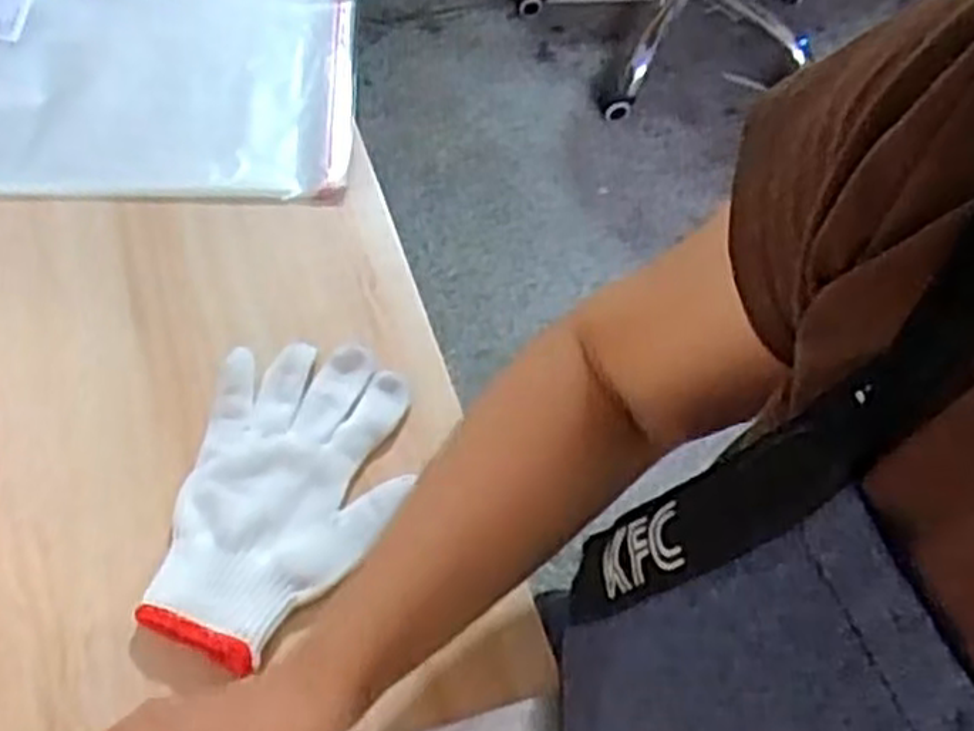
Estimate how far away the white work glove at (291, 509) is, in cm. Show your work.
Edges: (352, 346), (233, 675)
Real size ≈ 19.7 cm
Size in pixels = sqrt((352 - 233)^2 + (675 - 346)^2) = 350 px
Focal length ≈ 960 px
Depth = focal length * real size / size in pixels = 960 * 19.7 / 350 = 54.0 cm
